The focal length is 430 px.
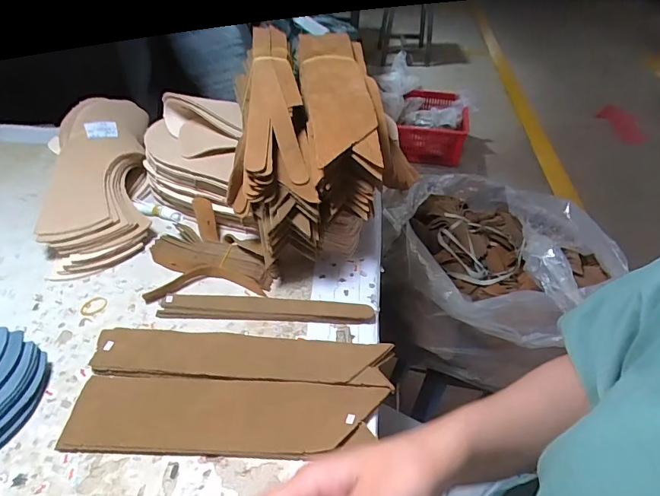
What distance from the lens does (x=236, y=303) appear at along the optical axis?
0.400m

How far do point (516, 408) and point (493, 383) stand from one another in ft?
1.281

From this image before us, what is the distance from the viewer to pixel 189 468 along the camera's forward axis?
30.9 centimetres

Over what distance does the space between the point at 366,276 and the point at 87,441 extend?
0.895 ft

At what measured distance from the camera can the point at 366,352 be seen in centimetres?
36.6

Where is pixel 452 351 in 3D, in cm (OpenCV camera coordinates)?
(18.1, 15.4, 63.9)

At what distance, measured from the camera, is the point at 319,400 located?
336 millimetres

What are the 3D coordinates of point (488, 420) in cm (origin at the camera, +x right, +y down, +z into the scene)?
(10.5, 11.4, 28.5)

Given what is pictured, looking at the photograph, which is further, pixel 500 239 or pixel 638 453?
pixel 500 239

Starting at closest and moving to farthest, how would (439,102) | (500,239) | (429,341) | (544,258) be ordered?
(544,258)
(429,341)
(500,239)
(439,102)

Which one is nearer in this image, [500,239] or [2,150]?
[2,150]

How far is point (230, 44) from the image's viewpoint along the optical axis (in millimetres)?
2564

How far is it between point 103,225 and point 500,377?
0.579 m

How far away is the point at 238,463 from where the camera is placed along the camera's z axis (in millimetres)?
311

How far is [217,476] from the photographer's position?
1.003 feet

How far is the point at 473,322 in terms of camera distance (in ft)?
1.862

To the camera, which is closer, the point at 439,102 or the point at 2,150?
the point at 2,150

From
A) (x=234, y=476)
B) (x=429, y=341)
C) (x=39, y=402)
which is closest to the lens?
(x=234, y=476)

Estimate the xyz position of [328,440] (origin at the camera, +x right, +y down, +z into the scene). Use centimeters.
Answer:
(-0.1, 14.0, 31.3)

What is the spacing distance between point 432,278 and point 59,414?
447mm

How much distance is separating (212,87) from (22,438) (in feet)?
7.727

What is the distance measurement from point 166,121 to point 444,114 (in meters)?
1.849

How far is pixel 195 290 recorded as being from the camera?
42.7 cm
